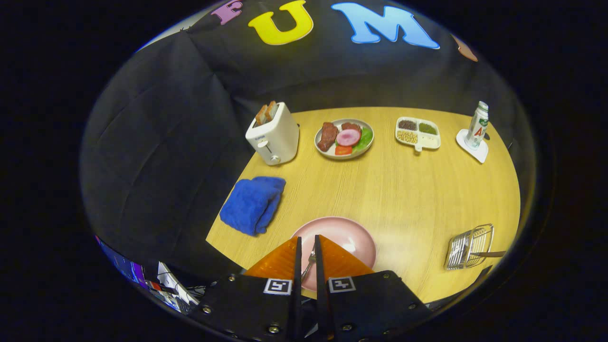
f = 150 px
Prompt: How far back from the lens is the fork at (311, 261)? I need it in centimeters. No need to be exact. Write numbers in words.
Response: Twenty-seven centimetres.

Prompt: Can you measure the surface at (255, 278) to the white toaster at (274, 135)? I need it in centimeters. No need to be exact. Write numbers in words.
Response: Forty centimetres.

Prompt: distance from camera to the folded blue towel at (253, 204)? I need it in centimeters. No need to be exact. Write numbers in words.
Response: Thirty-six centimetres.

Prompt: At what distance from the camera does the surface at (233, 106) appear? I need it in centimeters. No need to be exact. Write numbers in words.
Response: Seventy centimetres.

